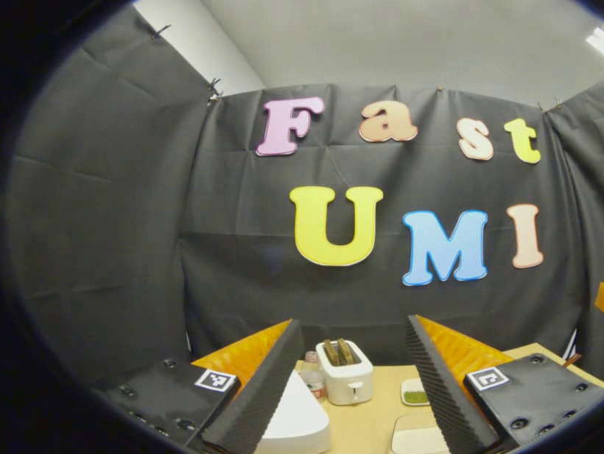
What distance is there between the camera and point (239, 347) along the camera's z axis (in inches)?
4.46

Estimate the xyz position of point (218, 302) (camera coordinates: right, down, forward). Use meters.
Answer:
(-0.390, 0.380, 0.961)

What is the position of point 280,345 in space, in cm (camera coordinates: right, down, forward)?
(-1.6, 7.6, 11.9)

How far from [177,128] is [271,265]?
2.783ft

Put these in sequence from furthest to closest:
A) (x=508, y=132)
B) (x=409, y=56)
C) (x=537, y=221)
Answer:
(x=409, y=56) > (x=508, y=132) > (x=537, y=221)

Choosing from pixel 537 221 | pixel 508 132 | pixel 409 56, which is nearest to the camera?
pixel 537 221

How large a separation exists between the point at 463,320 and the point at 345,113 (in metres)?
1.173

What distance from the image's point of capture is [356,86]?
3.126 ft

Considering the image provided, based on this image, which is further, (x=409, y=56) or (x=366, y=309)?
(x=409, y=56)

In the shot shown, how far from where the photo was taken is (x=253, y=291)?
93.9cm

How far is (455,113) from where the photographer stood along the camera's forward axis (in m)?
0.810

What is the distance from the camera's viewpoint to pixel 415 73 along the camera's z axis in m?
1.614

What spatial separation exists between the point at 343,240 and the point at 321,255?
0.364 feet

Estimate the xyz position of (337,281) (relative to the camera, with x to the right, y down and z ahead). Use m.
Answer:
(0.129, 0.239, 0.875)

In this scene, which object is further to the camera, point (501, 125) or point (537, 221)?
point (501, 125)

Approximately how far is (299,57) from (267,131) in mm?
1663

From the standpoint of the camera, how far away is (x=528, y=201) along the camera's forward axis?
672 mm

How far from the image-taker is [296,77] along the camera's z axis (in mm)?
2114

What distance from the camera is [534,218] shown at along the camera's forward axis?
2.147 feet

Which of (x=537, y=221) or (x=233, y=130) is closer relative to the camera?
(x=537, y=221)

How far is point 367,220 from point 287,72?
228.8cm

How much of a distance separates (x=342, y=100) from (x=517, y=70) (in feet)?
6.411

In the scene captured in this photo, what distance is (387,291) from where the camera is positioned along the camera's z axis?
0.828 meters
